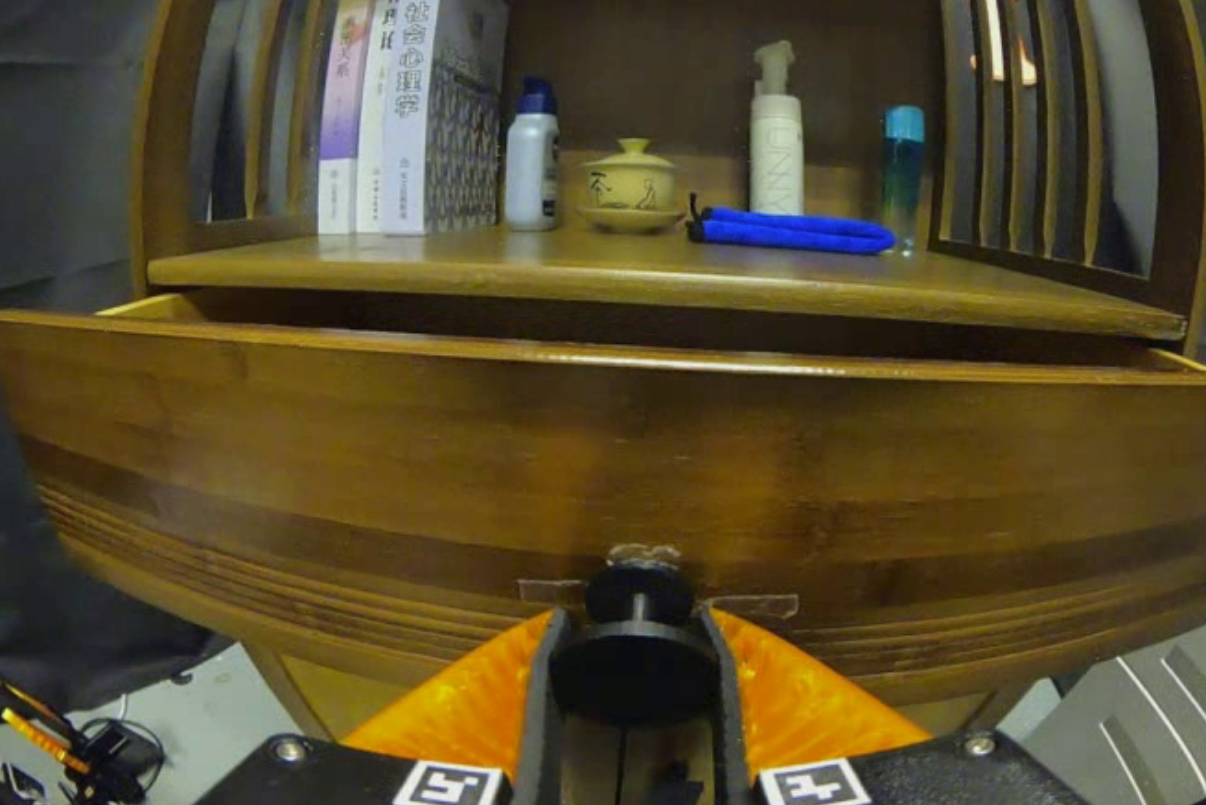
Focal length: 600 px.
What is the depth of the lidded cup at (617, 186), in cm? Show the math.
Actual span ≈ 6.9 cm
Edge pixels: (584, 186), (676, 186)
Span in the image = 676 − 584 = 92 px
Depth = focal length × actual span ÷ span in the image = 600 × 6.9 ÷ 92 = 45.0 cm
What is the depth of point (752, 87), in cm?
51.2
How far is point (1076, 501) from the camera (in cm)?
13.5
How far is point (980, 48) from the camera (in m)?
0.393
